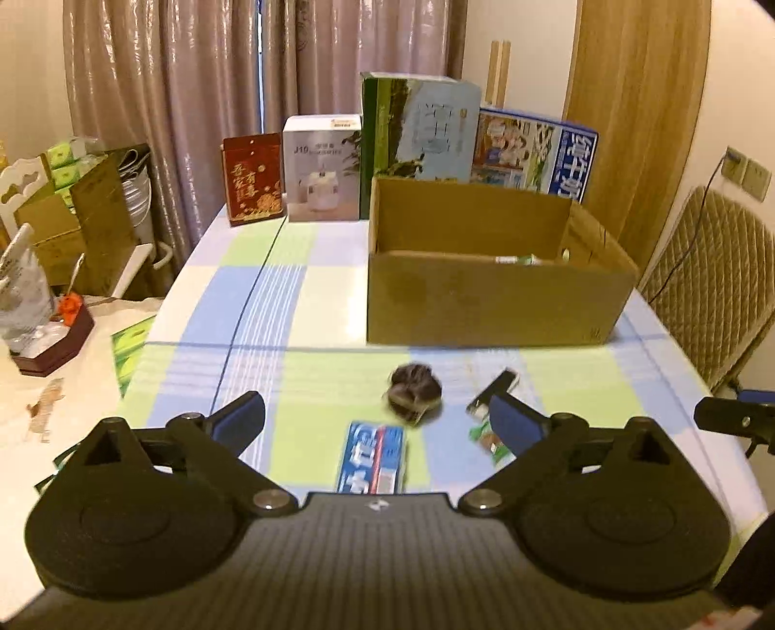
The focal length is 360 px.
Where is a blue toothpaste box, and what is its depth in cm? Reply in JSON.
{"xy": [372, 458], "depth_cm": 28.8}
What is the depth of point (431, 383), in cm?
35.1
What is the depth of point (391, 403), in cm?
35.7
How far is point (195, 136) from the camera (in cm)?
130.4
